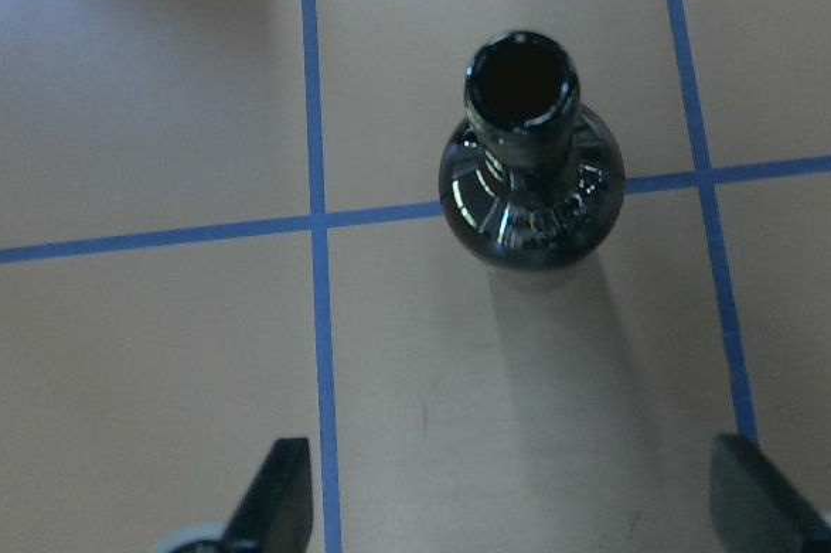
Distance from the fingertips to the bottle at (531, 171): 79 mm.
